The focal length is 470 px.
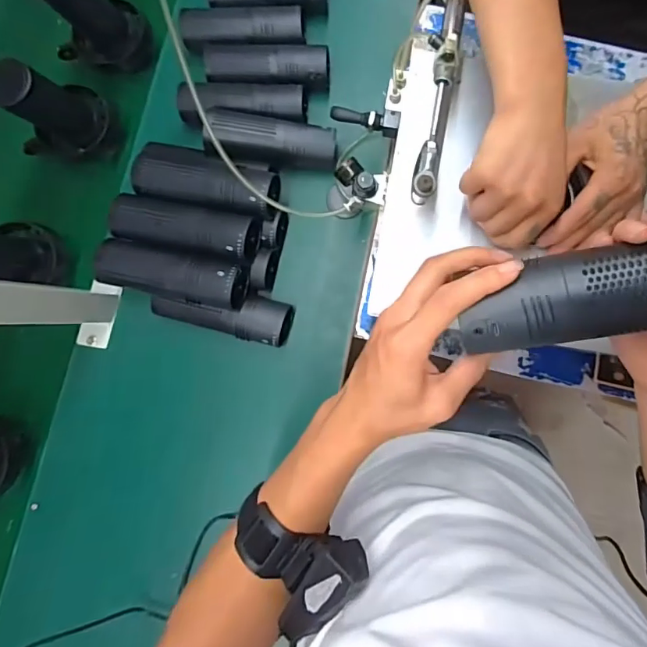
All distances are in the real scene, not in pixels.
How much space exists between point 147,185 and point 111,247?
81 mm

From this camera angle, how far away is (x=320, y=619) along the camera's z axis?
13.42 inches

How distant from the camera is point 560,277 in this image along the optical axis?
0.834 ft

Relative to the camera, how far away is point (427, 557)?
33.3cm

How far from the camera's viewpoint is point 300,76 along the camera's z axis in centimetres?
58.1

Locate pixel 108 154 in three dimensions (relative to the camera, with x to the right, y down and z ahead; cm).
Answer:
(-29.6, -24.2, 66.9)

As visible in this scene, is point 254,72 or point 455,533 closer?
point 455,533

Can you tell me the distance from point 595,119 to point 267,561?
0.461 meters

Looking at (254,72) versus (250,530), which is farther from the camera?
(254,72)

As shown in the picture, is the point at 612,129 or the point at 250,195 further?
the point at 250,195

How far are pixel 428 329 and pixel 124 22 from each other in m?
0.595

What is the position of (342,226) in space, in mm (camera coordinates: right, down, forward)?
(28, -136, 626)

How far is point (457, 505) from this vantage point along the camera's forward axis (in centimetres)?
37.5

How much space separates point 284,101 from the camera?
1.887ft

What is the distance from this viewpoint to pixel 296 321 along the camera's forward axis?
0.657m

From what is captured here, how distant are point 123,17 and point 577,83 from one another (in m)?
0.575

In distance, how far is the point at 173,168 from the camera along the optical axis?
0.543 metres

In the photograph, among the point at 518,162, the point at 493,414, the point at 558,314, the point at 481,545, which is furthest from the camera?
the point at 493,414

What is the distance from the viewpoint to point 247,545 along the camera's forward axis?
1.162 ft

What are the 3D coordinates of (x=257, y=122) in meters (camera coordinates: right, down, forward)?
(-0.081, -0.251, 0.562)

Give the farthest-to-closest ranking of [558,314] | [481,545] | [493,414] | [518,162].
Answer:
[493,414] → [518,162] → [481,545] → [558,314]

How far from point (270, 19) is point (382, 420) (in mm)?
547

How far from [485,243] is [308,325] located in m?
0.283
